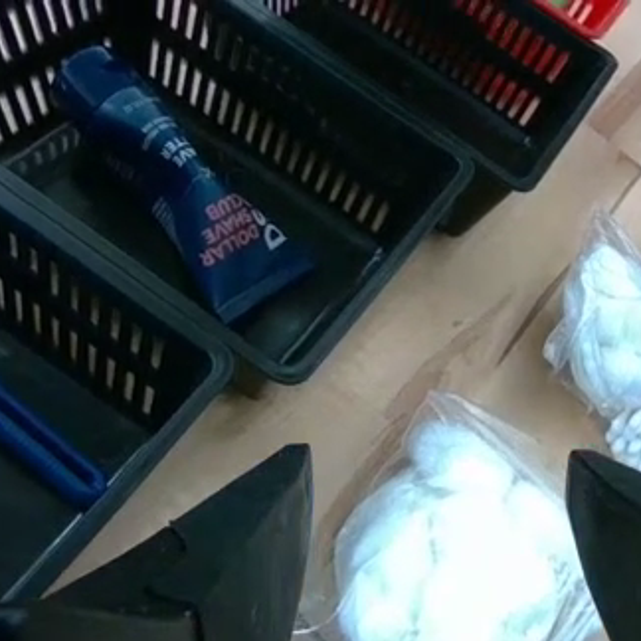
To move the black basket at (x=76, y=337) off the picture by the shortest route, should it be slid right or left? Left.
Are both of these false from the camera's view: 'the blue tube at (x=244, y=258) is right of the gripper' and 'the gripper is left of the blue tube at (x=244, y=258)'? Yes.
To drag the black basket at (x=76, y=337) away from the centre of the photo, which way should it be pulled, left or right? Left.
